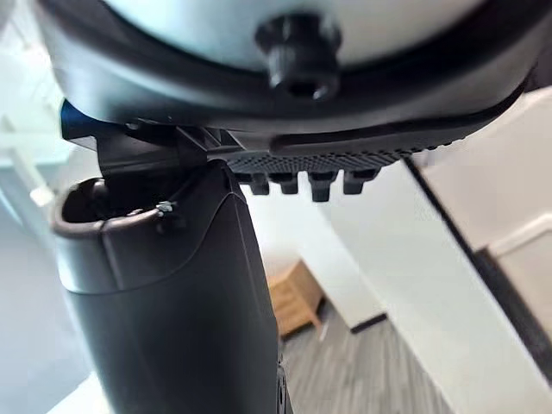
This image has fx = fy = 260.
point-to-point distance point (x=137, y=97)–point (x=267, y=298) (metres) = 0.06
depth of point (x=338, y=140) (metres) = 0.07
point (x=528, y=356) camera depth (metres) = 0.22
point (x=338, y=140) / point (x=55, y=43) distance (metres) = 0.06
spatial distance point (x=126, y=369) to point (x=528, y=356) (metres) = 0.31
